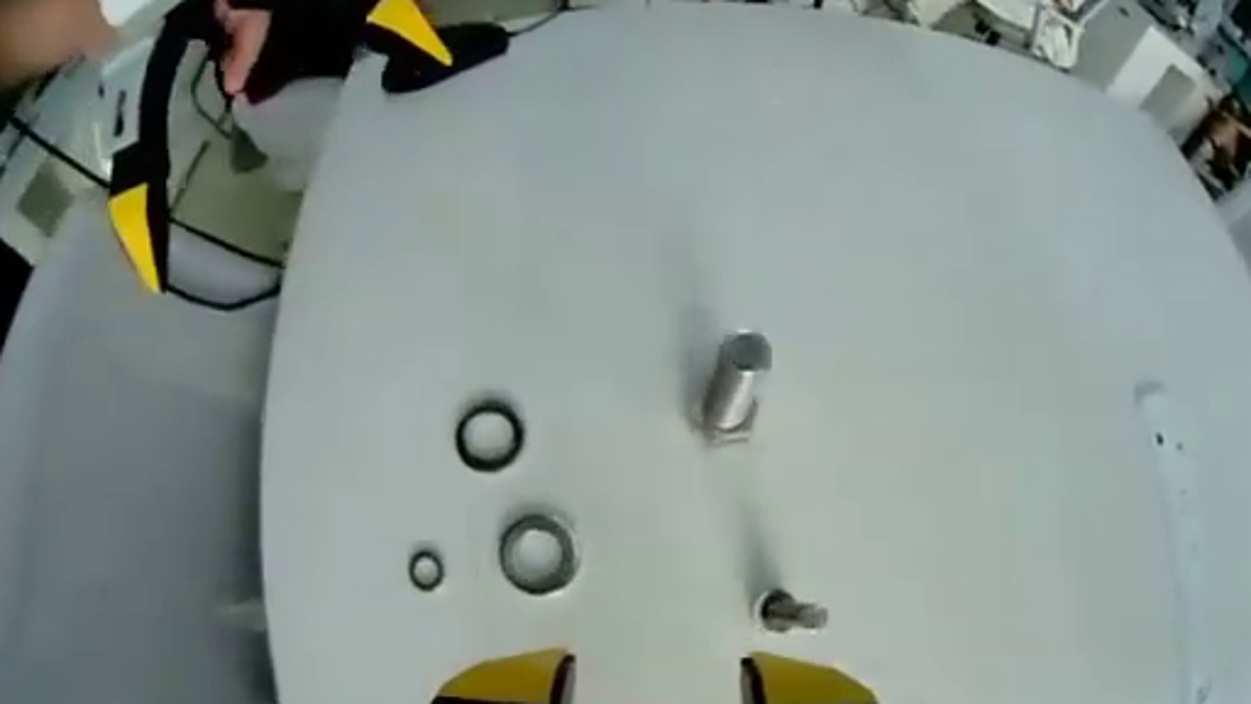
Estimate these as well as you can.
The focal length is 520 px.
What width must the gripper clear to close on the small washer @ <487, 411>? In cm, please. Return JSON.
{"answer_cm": 3}
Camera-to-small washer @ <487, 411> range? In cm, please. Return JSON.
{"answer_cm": 24}
